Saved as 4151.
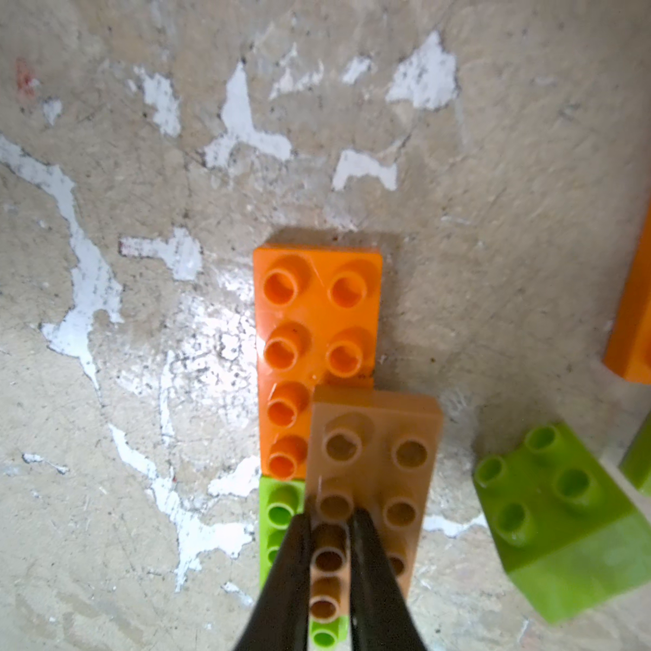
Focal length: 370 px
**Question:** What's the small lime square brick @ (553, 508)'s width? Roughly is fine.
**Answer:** About 3 centimetres.

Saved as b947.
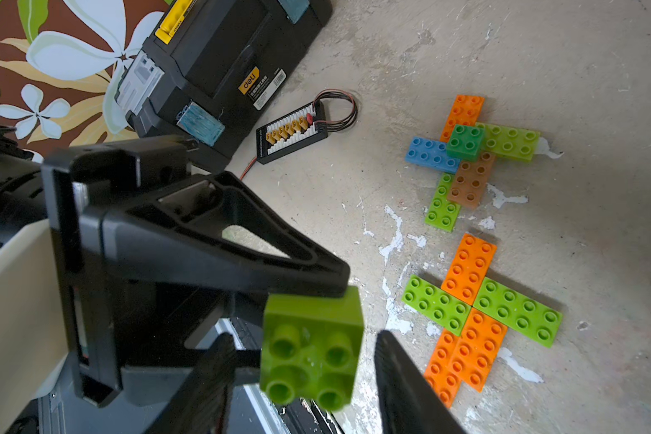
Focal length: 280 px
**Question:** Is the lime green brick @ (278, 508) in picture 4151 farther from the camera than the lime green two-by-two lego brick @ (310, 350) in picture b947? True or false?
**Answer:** True.

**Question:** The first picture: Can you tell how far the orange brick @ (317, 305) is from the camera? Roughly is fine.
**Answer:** About 9 centimetres.

